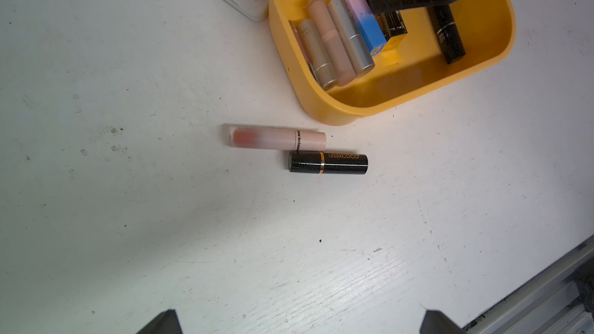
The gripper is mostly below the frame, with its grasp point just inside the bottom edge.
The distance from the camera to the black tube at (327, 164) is 23.2 centimetres.
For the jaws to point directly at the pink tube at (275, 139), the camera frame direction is up.
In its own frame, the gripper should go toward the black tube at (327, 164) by 1.9 centimetres to the right and 0.2 centimetres up.
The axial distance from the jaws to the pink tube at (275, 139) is 15.7 centimetres.
